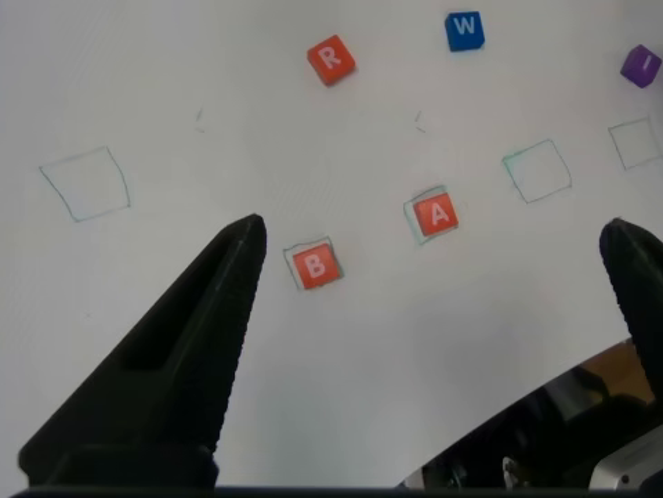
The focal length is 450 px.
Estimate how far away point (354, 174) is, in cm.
38.7
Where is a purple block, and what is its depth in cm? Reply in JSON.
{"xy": [641, 68], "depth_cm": 44.2}
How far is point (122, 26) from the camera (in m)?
0.354
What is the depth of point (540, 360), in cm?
41.5
